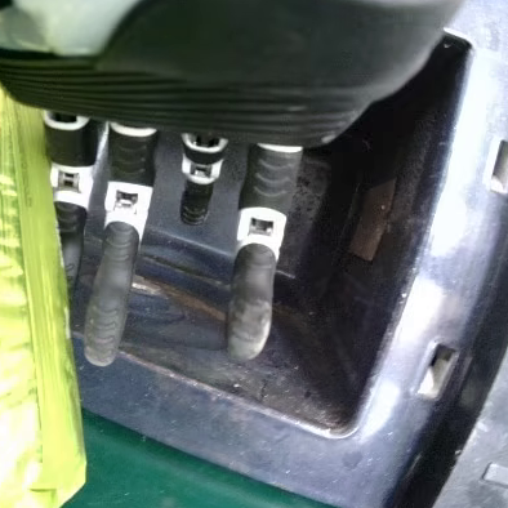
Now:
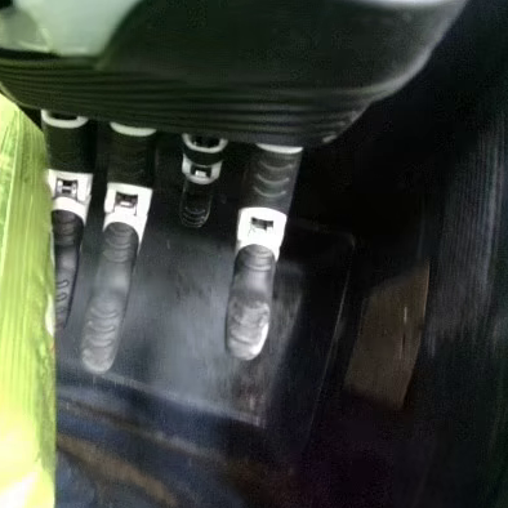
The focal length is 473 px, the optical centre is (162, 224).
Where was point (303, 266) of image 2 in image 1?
[329, 161]
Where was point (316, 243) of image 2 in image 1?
[339, 144]
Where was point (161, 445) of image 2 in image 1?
[220, 290]
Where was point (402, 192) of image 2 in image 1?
[395, 123]
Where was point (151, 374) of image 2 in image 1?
[212, 238]
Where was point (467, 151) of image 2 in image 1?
[421, 116]
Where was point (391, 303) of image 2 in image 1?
[378, 199]
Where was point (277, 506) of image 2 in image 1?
[299, 330]
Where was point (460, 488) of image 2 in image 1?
[384, 301]
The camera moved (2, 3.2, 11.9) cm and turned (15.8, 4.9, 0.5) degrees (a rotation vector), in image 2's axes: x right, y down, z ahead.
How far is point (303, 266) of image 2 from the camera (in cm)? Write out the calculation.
Same point in image 1: (329, 161)
Lens distortion: too large to triangulate
Depth ≈ 35.9 cm
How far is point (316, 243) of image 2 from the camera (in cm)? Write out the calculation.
Same point in image 1: (339, 144)
Lens distortion: too large to triangulate
Depth ≈ 35.3 cm
